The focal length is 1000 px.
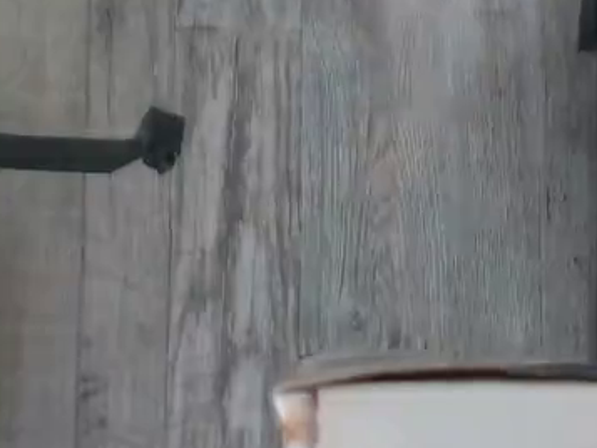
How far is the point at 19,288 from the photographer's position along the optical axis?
540mm

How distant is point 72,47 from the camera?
1.837 feet

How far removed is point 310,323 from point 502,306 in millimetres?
105

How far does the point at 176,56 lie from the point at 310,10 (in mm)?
78

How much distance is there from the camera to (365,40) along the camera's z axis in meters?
0.565

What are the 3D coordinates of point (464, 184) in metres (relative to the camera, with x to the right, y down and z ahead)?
(0.091, -0.022, 0.556)

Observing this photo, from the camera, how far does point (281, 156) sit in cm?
55.4

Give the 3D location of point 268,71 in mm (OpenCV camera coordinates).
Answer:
(-17, -84, 560)

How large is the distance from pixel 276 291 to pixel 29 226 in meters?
0.138

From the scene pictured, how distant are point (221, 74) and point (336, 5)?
7.5cm

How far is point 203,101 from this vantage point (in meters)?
0.557

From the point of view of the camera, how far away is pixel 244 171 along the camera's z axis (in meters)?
0.552

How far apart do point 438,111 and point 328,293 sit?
0.388 ft

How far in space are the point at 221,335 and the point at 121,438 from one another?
0.249ft

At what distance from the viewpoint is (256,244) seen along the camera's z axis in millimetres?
546

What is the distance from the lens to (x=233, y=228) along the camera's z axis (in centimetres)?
54.7

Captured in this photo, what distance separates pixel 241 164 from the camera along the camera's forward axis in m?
0.552

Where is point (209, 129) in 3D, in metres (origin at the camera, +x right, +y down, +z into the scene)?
(-0.049, -0.052, 0.555)
